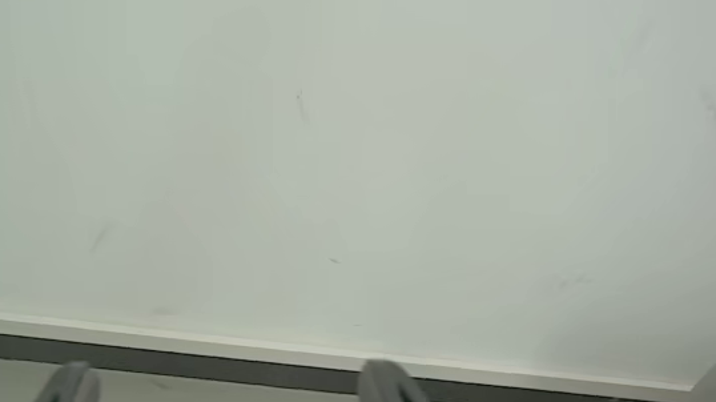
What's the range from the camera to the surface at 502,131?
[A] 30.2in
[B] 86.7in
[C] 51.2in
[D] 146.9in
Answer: A
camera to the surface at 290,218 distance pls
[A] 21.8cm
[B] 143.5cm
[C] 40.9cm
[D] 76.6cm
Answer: D
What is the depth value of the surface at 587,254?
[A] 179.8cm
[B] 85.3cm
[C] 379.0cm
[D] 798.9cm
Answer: B
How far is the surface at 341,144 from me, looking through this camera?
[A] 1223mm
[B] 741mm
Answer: B
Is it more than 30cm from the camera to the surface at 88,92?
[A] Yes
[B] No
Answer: A
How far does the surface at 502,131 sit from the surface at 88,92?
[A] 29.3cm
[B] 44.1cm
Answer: B
